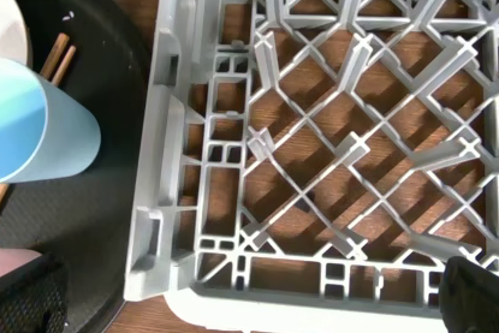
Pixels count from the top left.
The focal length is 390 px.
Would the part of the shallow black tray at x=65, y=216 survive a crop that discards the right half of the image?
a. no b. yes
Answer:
b
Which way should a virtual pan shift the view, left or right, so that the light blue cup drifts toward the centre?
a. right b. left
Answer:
b
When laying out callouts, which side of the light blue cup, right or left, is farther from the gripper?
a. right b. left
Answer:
b
